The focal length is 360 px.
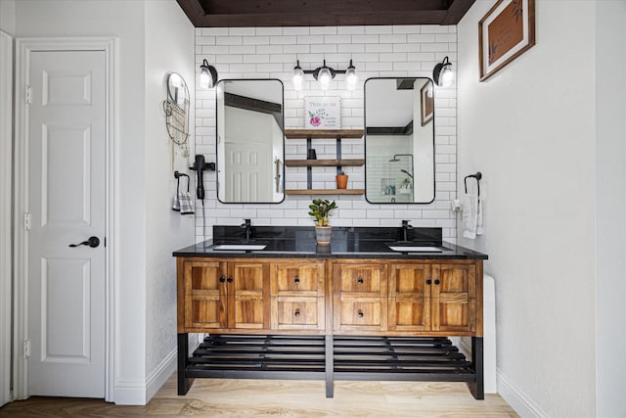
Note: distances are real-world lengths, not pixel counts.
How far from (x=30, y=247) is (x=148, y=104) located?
1169 millimetres

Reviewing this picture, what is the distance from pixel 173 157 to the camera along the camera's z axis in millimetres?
2695

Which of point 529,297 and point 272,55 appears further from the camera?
point 272,55

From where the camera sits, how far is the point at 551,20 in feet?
5.95

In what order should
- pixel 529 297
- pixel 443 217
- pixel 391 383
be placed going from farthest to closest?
1. pixel 443 217
2. pixel 391 383
3. pixel 529 297

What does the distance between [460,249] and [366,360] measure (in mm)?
1025

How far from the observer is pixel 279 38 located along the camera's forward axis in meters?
3.08

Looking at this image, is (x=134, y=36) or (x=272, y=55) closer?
(x=134, y=36)

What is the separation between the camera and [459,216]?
300cm

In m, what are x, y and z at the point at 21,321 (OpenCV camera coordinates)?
(-1.85, 0.71, 2.28)

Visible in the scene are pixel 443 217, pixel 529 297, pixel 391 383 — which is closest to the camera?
pixel 529 297

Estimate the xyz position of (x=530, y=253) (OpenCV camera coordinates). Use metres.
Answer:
(1.22, 0.25, 2.02)

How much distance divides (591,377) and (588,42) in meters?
1.45

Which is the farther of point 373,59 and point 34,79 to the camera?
point 373,59

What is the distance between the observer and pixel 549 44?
6.01ft

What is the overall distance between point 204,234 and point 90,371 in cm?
125

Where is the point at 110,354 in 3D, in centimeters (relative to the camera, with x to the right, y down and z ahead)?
(-127, 91, 225)

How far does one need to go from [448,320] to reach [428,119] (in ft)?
5.41

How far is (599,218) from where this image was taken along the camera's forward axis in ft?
5.03

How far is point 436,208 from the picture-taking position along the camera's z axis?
120 inches

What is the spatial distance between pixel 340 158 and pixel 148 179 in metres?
1.53

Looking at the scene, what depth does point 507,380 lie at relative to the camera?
2.29 m

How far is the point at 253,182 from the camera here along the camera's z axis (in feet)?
10.1
